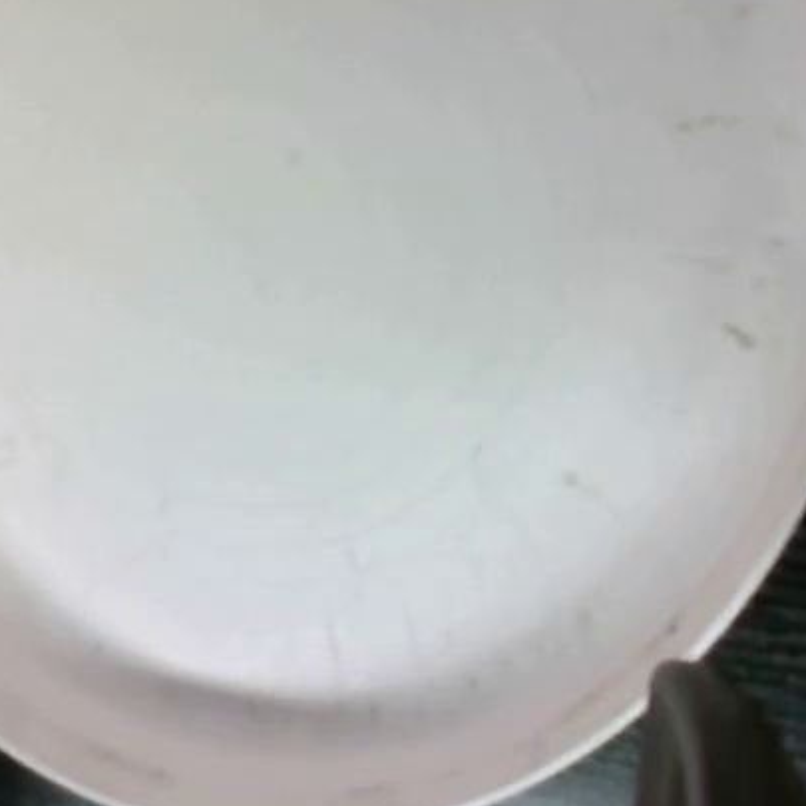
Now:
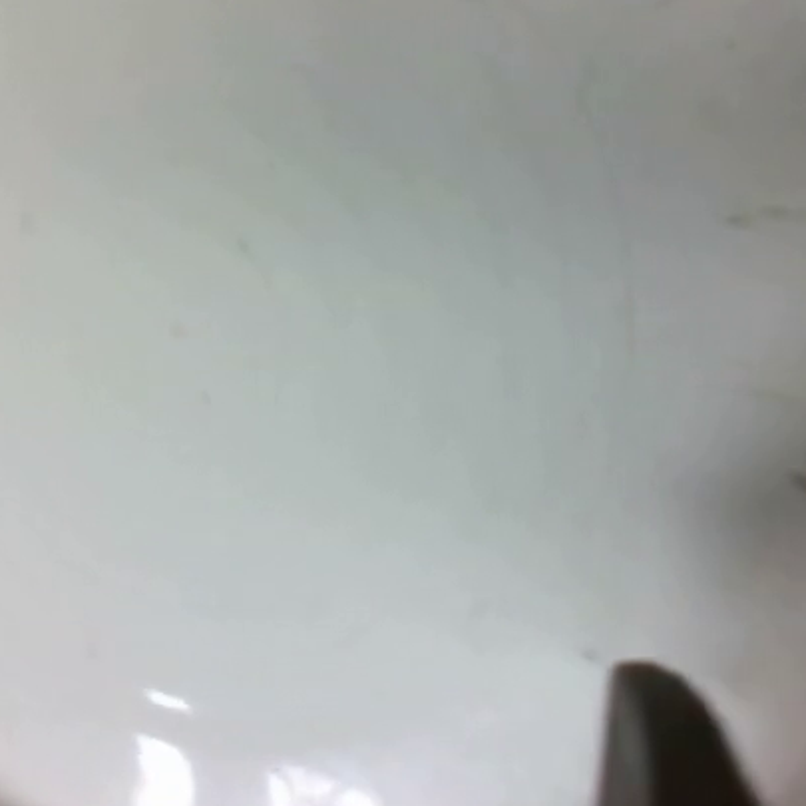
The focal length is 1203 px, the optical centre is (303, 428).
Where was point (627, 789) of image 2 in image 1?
on the gripper
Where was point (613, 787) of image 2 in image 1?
on the gripper
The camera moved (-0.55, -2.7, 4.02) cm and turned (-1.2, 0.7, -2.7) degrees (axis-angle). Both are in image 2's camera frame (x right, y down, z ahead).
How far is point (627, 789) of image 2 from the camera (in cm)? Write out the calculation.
In image 1: it moves with the camera, so can't triangulate
Depth ≈ 10.0 cm
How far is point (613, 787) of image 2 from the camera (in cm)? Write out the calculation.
In image 1: it moves with the camera, so can't triangulate
Depth ≈ 10.8 cm
